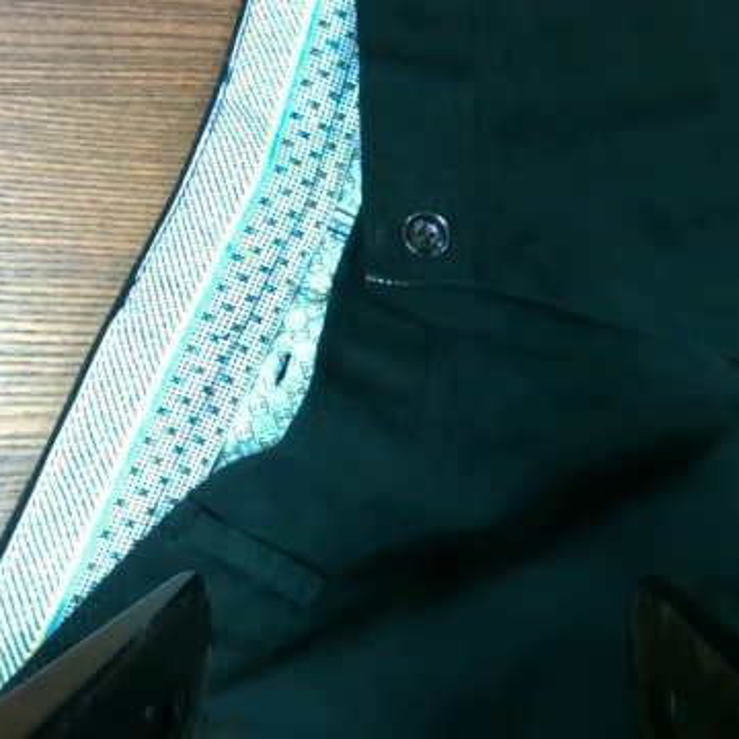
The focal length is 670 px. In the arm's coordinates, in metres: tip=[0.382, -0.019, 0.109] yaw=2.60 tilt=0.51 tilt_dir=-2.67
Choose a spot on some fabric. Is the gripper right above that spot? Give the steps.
Fabric: at (715, 378)
Where the gripper would land: (318, 470)
Gap right in the image ~ 0.142 m
Gap up in the image ~ 0.027 m
Image right, in the arm's axes = (cos(yaw), sin(yaw)) = (cos(2.60), sin(2.60)) = (-0.857, 0.516)
Image up, in the arm's axes = (-sin(yaw), cos(yaw)) = (-0.516, -0.857)
Move = gap right * image right + gap up * image up = 0.142 * (-0.857, 0.516) + 0.027 * (-0.516, -0.857) = (-0.136, 0.050) m
Goal = tip + move = (0.382, -0.019) + (-0.136, 0.050) = (0.246, 0.031) m
Length of the move = sqrt((-0.136)**2 + 0.050**2) = 0.145 m
Lined up (within 0.02 m)? 0.145 >= 0.02, so no
